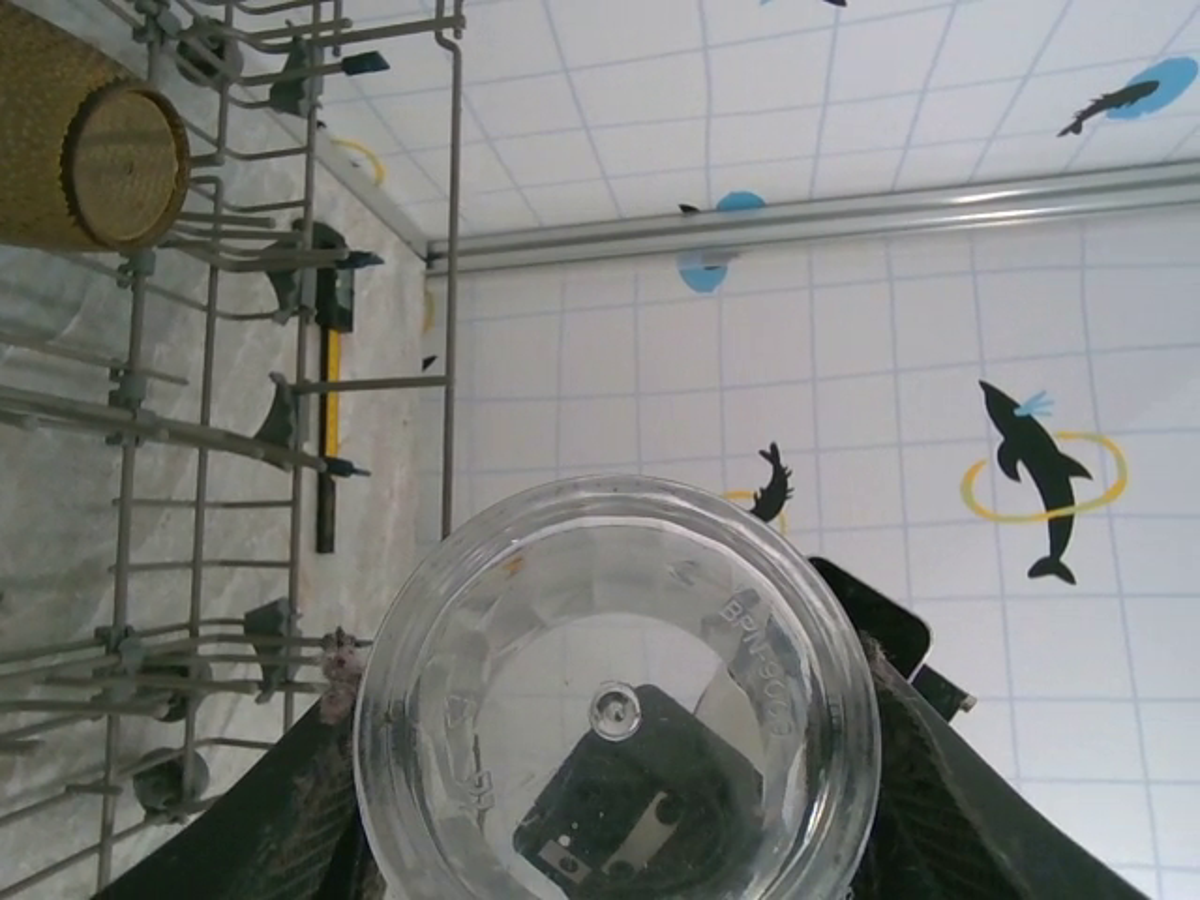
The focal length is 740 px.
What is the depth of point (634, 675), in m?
0.094
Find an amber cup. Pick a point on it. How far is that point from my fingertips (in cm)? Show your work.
Where the fingertips would meet: pixel (608, 706), depth ≈ 9.6 cm
Amber cup: pixel (83, 150), depth ≈ 19.5 cm
Ahead = object depth − fingertip depth = 19.5 − 9.6 = 9.9 cm
Right of the fingertips ≈ -13.9 cm
Down from the fingertips ≈ -11.4 cm
Total distance = √(ahead² + right² + down²) = √(9.9² + (-13.9)² + (-11.4)²) = 20.5 cm
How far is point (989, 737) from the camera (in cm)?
62.8
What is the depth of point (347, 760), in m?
0.082
